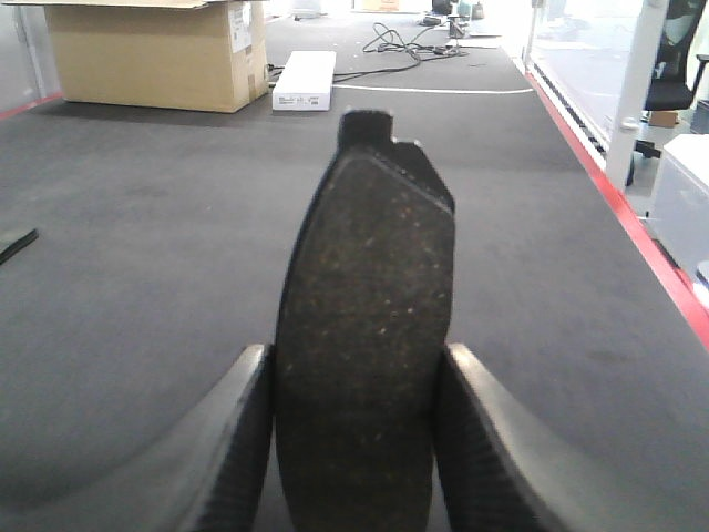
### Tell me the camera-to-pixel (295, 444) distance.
129 mm

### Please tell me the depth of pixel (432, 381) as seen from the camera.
143 mm

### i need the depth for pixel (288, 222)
793 mm

